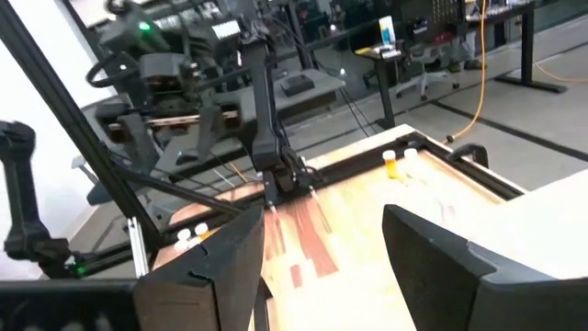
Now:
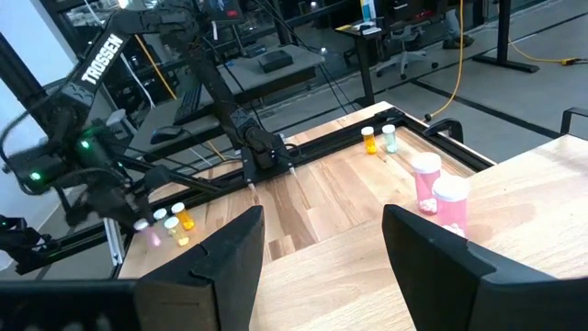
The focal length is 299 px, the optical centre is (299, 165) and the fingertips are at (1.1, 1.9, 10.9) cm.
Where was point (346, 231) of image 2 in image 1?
[370, 259]
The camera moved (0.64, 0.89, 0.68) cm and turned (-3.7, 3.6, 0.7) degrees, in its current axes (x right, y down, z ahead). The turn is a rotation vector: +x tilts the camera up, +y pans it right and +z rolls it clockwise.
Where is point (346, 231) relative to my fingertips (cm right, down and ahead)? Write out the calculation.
Same point in image 1: (370, 259)
Lens distortion: small
With the camera's turn undone = (370, 259) rotated by (3.7, -3.6, -0.7) degrees = (350, 236)
Disparity in y = 236 − 231 = 5 px, too small to triangulate
Depth ≈ 31.8 cm
Right of the camera = (x − centre x) × depth / focal length = (346 − 299) × 31.8 / 299 = 5.0 cm
Down from the camera = (y − centre y) × depth / focal length = (231 − 165) × 31.8 / 299 = 7.0 cm
From the fingertips = (right, down, depth) − fingertips = (5.0, 7.0, 31.8) − (1.1, 1.9, 10.9) = (3.9, 5.1, 20.9) cm
Between the fingers? no
